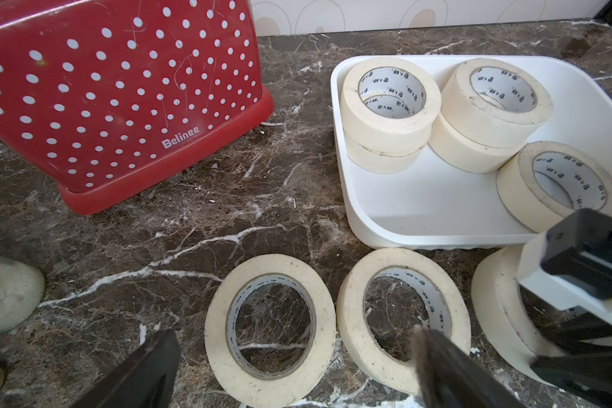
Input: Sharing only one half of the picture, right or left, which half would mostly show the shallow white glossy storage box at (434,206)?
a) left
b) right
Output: b)
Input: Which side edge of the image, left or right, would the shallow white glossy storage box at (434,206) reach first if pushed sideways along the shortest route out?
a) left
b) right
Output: b)
